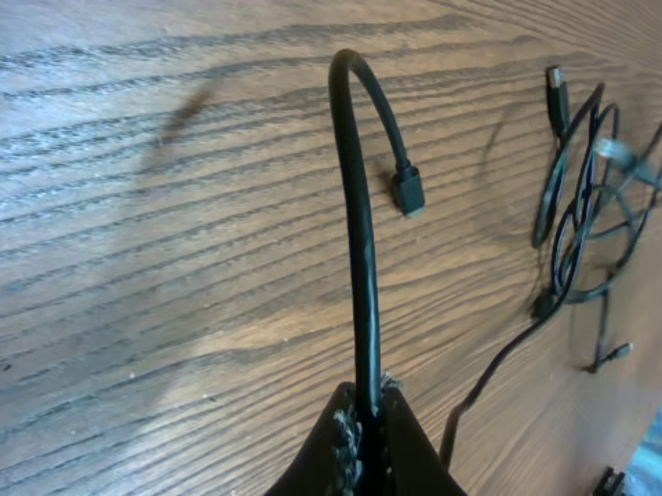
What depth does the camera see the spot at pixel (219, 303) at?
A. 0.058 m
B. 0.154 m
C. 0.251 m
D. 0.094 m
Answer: B. 0.154 m
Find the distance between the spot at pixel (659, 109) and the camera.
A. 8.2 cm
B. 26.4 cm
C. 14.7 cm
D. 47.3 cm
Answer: D. 47.3 cm
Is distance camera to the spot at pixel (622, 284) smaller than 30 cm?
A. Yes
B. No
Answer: B. No
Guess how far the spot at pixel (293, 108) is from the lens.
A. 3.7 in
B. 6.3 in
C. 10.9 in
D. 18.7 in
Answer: B. 6.3 in
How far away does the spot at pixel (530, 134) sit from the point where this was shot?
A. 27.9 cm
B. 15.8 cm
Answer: A. 27.9 cm
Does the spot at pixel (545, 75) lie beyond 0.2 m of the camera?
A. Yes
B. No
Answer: A. Yes
